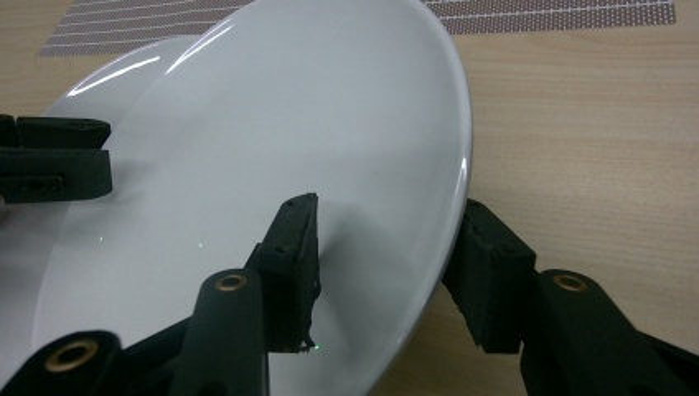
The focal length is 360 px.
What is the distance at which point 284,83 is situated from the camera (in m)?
0.168

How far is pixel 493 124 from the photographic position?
0.159 metres

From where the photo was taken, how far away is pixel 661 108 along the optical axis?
0.141 m

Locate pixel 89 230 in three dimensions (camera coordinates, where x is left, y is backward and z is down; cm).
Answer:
(12.6, -17.3, 1.6)

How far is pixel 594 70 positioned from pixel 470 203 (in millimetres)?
113

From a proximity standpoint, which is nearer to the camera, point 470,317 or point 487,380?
point 470,317

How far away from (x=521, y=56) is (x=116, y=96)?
0.222m

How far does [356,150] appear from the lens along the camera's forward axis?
12.3 cm

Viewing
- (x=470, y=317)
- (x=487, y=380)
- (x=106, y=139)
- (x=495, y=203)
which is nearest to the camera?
(x=470, y=317)

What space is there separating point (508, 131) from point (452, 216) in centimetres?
9.1

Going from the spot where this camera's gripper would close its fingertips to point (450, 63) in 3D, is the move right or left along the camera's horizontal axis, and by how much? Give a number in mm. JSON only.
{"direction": "right", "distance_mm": 19}

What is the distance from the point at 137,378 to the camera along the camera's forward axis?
60 millimetres

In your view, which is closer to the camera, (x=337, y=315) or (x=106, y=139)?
(x=337, y=315)

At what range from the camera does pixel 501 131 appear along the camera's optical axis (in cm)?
15.7

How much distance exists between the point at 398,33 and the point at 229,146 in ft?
0.306

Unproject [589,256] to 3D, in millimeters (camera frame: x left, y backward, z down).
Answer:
(-86, -127, 21)

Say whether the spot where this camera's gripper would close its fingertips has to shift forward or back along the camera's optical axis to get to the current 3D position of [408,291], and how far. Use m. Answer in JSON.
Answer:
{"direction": "back", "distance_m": 0.026}

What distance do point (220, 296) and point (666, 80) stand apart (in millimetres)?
184

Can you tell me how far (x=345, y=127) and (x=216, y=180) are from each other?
0.235 ft

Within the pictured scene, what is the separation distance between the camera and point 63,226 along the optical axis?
0.564 ft

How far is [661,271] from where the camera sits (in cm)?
11.9

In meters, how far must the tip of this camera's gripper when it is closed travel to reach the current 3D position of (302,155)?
0.050

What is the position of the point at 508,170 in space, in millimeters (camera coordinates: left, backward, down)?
(-66, -149, -11)

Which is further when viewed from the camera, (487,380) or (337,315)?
(487,380)

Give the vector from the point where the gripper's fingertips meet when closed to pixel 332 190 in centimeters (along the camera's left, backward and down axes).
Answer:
(1.5, -1.1, -0.9)

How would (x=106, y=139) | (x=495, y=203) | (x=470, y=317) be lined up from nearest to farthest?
(x=470, y=317) < (x=495, y=203) < (x=106, y=139)

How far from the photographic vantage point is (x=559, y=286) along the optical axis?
67 millimetres
